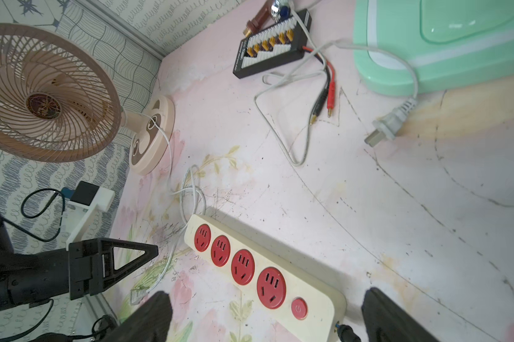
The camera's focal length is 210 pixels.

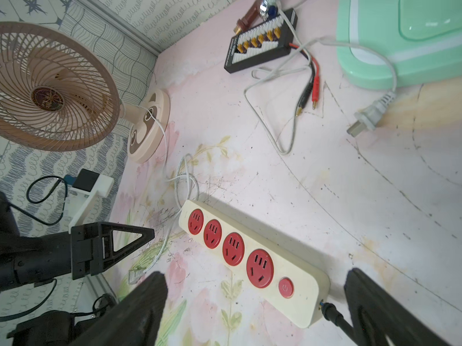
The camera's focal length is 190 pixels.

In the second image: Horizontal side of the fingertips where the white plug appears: right
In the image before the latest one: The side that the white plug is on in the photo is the right.
